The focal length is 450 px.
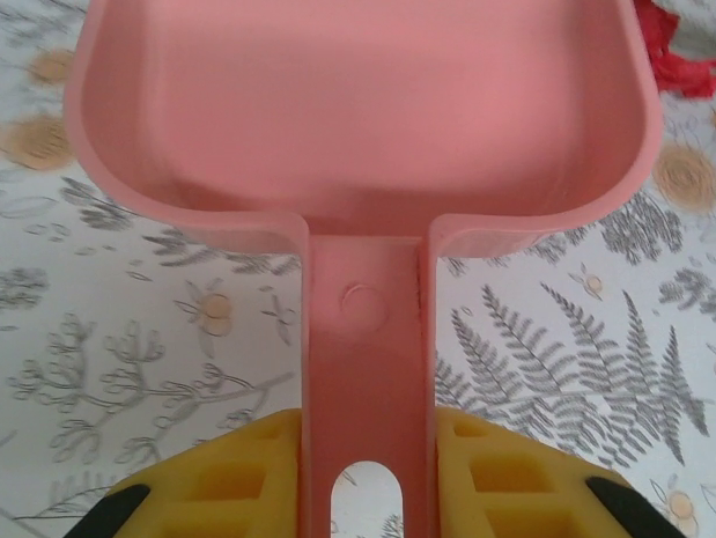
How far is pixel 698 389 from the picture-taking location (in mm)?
208

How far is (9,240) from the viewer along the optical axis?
0.588 feet

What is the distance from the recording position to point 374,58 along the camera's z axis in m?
0.13

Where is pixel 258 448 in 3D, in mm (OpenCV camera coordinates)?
(-16, 29, 74)

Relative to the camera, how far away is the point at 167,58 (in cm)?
12.8

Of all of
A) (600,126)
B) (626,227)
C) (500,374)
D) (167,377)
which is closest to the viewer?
(600,126)

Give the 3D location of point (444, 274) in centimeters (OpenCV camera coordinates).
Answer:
(3.9, 0.3, 20.5)

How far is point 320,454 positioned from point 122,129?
0.302 ft

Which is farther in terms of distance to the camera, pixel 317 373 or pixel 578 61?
pixel 578 61

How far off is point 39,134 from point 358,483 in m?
0.20

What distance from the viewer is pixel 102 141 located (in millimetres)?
100

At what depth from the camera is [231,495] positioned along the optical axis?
7.1cm

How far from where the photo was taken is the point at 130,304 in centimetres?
17.9

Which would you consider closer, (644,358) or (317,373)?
(317,373)

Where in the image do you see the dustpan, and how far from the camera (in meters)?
(366, 115), 0.128 meters

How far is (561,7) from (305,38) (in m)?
0.08

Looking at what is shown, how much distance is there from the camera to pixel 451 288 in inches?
8.01

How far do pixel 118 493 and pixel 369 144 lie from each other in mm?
100
